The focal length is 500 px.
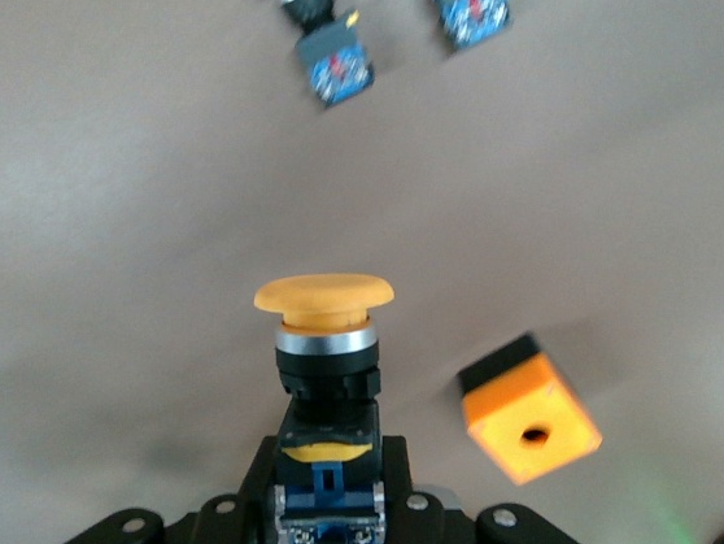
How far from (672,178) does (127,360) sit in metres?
0.444

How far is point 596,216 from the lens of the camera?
355mm

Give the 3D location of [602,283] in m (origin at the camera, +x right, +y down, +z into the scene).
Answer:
(0.184, 0.009, 0.381)

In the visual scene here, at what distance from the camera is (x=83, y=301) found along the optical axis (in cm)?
39.9

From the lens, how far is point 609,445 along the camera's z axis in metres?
0.464

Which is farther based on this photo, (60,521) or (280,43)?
(60,521)

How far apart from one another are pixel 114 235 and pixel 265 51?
0.176 meters

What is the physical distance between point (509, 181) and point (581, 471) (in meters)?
0.313

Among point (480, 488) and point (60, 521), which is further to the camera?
point (60, 521)

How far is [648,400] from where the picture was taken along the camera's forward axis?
43.6cm

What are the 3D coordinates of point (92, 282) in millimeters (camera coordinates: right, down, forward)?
(-210, 8, 391)

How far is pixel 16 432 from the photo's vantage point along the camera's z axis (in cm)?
47.0

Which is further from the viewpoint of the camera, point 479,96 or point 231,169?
point 231,169

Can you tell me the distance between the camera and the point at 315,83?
0.292 m

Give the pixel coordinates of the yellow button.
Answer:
(323, 307)

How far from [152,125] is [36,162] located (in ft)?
0.294

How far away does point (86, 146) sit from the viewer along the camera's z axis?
0.340 meters

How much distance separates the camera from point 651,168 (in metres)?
0.338
